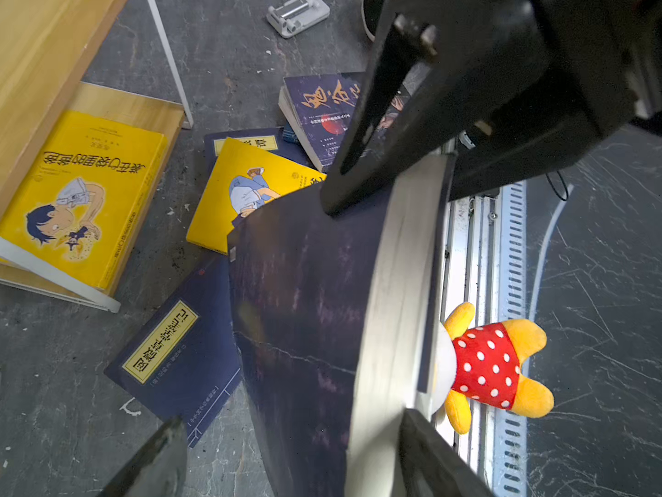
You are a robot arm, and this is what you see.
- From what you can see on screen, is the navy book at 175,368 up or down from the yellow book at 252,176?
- Down.
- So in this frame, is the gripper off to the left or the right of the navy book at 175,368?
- Right.
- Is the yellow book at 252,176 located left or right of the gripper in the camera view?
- Left.
